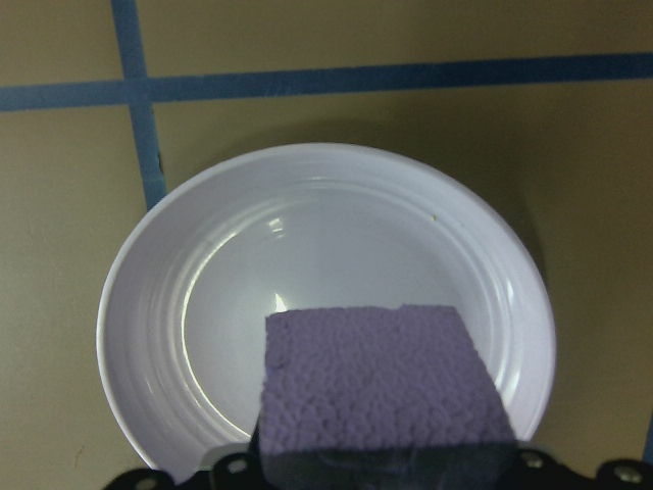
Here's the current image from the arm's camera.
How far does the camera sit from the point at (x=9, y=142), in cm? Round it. 20 cm
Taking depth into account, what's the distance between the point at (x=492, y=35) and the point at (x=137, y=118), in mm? 149 mm
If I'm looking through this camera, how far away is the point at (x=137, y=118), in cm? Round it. 20 cm
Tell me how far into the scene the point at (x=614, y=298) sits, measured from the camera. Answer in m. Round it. 0.22 m
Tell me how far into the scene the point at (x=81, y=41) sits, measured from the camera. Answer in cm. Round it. 19 cm
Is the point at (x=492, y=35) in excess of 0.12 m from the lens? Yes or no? yes
